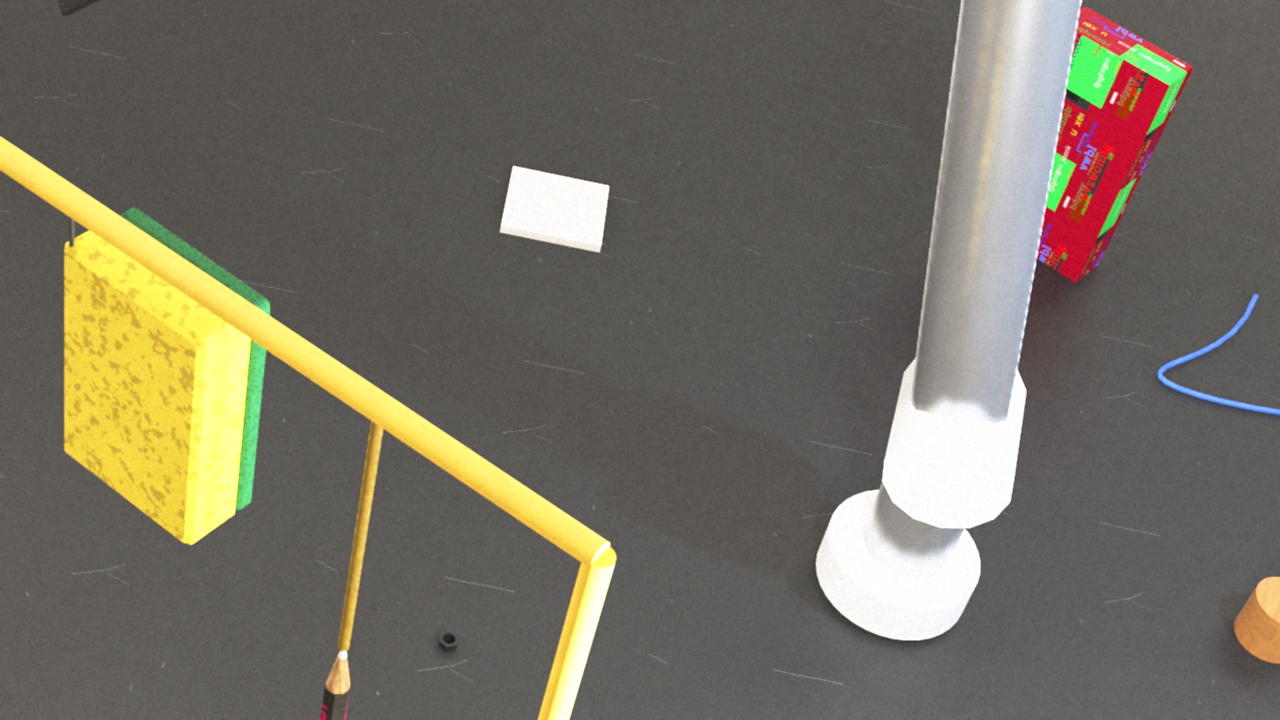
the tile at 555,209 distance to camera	124 cm
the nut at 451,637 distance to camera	97 cm
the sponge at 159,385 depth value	52 cm
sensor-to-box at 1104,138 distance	125 cm
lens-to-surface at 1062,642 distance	106 cm
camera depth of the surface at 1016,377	99 cm
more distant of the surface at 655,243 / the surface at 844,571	The surface at 655,243
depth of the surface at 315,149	125 cm
